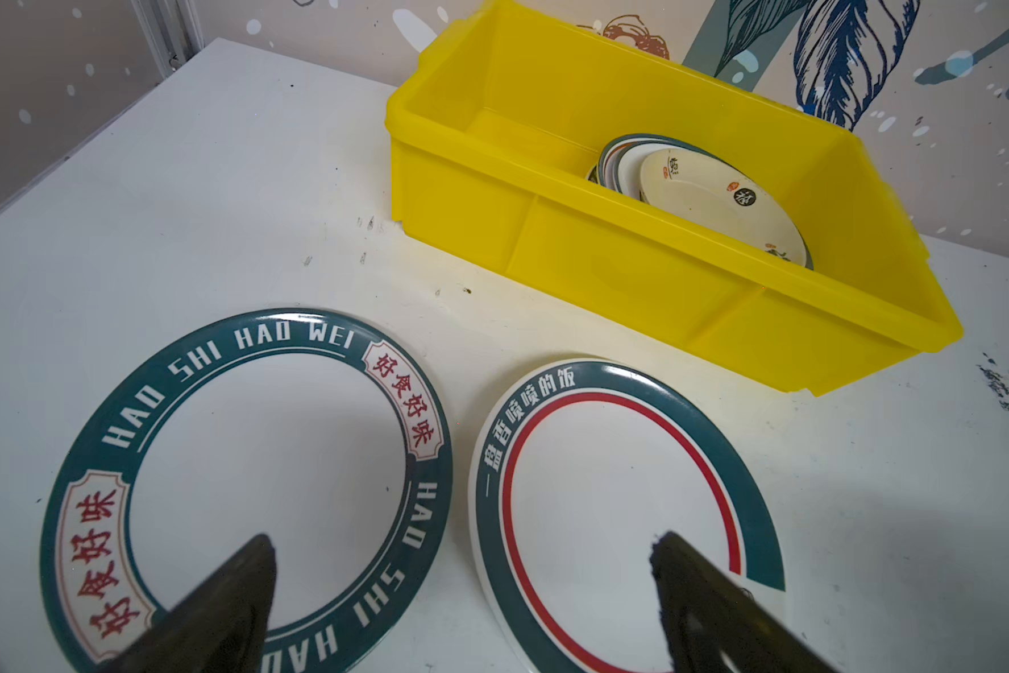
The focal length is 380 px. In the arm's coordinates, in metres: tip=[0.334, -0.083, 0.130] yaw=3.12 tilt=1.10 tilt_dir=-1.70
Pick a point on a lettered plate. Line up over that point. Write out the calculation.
Lettered plate: pixel (602, 465)
Where the gripper would land: (415, 591)
Error right in the image ≈ 0.114 m
Error up in the image ≈ 0.062 m
Image right, in the arm's axes = (cos(yaw), sin(yaw)) = (cos(3.12), sin(3.12)) = (-1.000, 0.022)
Image up, in the arm's axes = (-sin(yaw), cos(yaw)) = (-0.022, -1.000)
Move = error right * image right + error up * image up = 0.114 * (-1.000, 0.022) + 0.062 * (-0.022, -1.000) = (-0.115, -0.059) m
New position = tip + move = (0.334, -0.083) + (-0.115, -0.059) = (0.219, -0.142) m
Distance to move = sqrt((-0.115)^2 + (-0.059)^2) = 0.129 m
Lined up before moving (within 0.02 m)? 0.129 >= 0.02, so no
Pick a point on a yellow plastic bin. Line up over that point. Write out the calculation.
Yellow plastic bin: pixel (515, 100)
Where the gripper would land: (415, 591)
Error right in the image ≈ 0.082 m
Error up in the image ≈ 0.422 m
Image right, in the arm's axes = (cos(yaw), sin(yaw)) = (cos(3.12), sin(3.12)) = (-1.000, 0.022)
Image up, in the arm's axes = (-sin(yaw), cos(yaw)) = (-0.022, -1.000)
Move = error right * image right + error up * image up = 0.082 * (-1.000, 0.022) + 0.422 * (-0.022, -1.000) = (-0.091, -0.420) m
New position = tip + move = (0.334, -0.083) + (-0.091, -0.420) = (0.243, -0.503) m
Distance to move = sqrt((-0.091)^2 + (-0.420)^2) = 0.430 m
Lined up before moving (within 0.02 m)? 0.430 >= 0.02, so no
